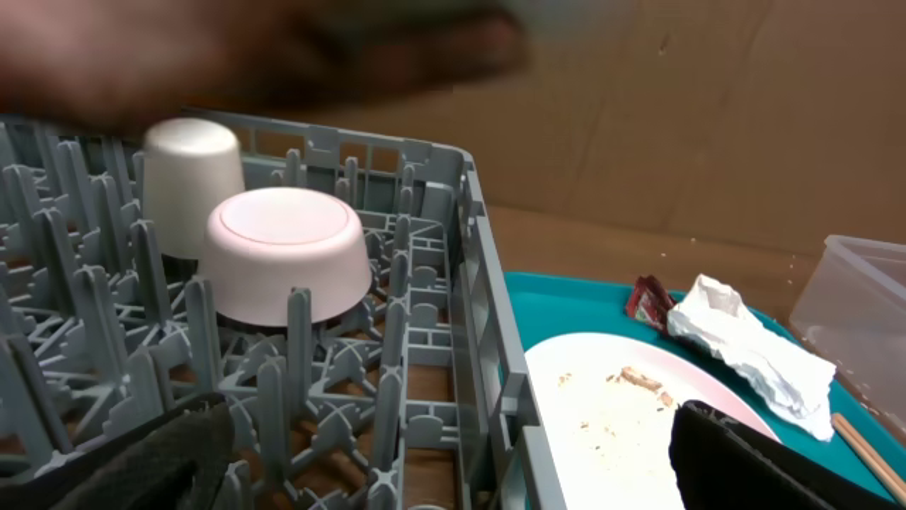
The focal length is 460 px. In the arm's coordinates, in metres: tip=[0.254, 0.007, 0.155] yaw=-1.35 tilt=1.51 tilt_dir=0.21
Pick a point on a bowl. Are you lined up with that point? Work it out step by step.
Bowl: at (285, 238)
Where the gripper would land if it went straight down: below the image
Gap right in the image ≈ -0.092 m
Gap up in the image ≈ 0.186 m
Image right, in the arm's axes = (cos(yaw), sin(yaw)) = (cos(-1.35), sin(-1.35)) = (0.219, -0.976)
Image up, in the arm's axes = (-sin(yaw), cos(yaw)) = (0.976, 0.219)
Move = gap right × image right + gap up × image up = -0.092 × (0.219, -0.976) + 0.186 × (0.976, 0.219) = (0.161, 0.131) m
Target = tip + move = (0.254, 0.007) + (0.161, 0.131) = (0.415, 0.138) m
Length of the move = √(0.161² + 0.131²) = 0.208 m
Lined up (within 0.02 m)? 0.208 ≥ 0.02, so no
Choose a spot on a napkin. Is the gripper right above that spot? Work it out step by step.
Napkin: at (787, 374)
Where the gripper would land if it went straight down: below the image
Gap right in the image ≈ 0.294 m
Gap up in the image ≈ 0.200 m
Image right, in the arm's axes = (cos(yaw), sin(yaw)) = (cos(-1.35), sin(-1.35)) = (0.219, -0.976)
Image up, in the arm's axes = (-sin(yaw), cos(yaw)) = (0.976, 0.219)
Move = gap right × image right + gap up × image up = 0.294 × (0.219, -0.976) + 0.200 × (0.976, 0.219) = (0.260, -0.243) m
Target = tip + move = (0.254, 0.007) + (0.260, -0.243) = (0.514, -0.236) m
Length of the move = √(0.260² + (-0.243)²) = 0.356 m
Lined up (within 0.02 m)? 0.356 ≥ 0.02, so no
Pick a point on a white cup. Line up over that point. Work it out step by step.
White cup: at (193, 160)
Where the gripper would land if it went straight down: below the image
Gap right in the image ≈ -0.171 m
Gap up in the image ≈ 0.237 m
Image right, in the arm's axes = (cos(yaw), sin(yaw)) = (cos(-1.35), sin(-1.35)) = (0.219, -0.976)
Image up, in the arm's axes = (-sin(yaw), cos(yaw)) = (0.976, 0.219)
Move = gap right × image right + gap up × image up = -0.171 × (0.219, -0.976) + 0.237 × (0.976, 0.219) = (0.194, 0.219) m
Target = tip + move = (0.254, 0.007) + (0.194, 0.219) = (0.448, 0.226) m
Length of the move = √(0.194² + 0.219²) = 0.293 m
Lined up before the move (within 0.02 m)? 0.293 ≥ 0.02, so no
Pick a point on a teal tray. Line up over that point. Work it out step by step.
Teal tray: at (561, 305)
Where the gripper would land if it went straight down: below the image
Gap right in the image ≈ 0.135 m
Gap up in the image ≈ 0.294 m
Image right, in the arm's axes = (cos(yaw), sin(yaw)) = (cos(-1.35), sin(-1.35)) = (0.219, -0.976)
Image up, in the arm's axes = (-sin(yaw), cos(yaw)) = (0.976, 0.219)
Move = gap right × image right + gap up × image up = 0.135 × (0.219, -0.976) + 0.294 × (0.976, 0.219) = (0.317, -0.067) m
Target = tip + move = (0.254, 0.007) + (0.317, -0.067) = (0.571, -0.060) m
Length of the move = √(0.317² + (-0.067)²) = 0.324 m
Lined up before the move (within 0.02 m)? 0.324 ≥ 0.02, so no
